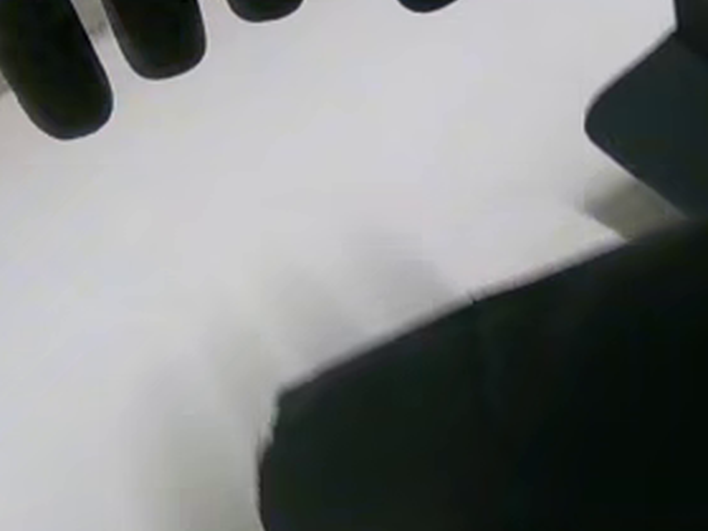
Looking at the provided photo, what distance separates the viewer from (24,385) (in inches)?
15.57

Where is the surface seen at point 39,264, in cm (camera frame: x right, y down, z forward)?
(-14.3, 0.0, 46.4)

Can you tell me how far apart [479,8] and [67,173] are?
0.23m

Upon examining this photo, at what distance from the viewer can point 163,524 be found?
324 millimetres

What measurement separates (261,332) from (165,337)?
0.136 feet

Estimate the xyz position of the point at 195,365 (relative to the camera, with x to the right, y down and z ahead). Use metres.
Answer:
(-0.059, 0.038, 0.376)

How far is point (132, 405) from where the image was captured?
0.37m

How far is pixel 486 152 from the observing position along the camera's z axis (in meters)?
0.42

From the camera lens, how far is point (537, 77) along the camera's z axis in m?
0.45

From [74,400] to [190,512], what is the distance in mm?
82

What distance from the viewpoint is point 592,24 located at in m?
0.47

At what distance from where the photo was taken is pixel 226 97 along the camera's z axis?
1.750 feet

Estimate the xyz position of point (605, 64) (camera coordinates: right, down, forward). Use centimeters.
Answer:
(11.4, -9.1, 44.4)

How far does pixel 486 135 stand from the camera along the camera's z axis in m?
0.43

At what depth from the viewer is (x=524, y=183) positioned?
1.312 ft

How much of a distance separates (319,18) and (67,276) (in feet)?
0.71
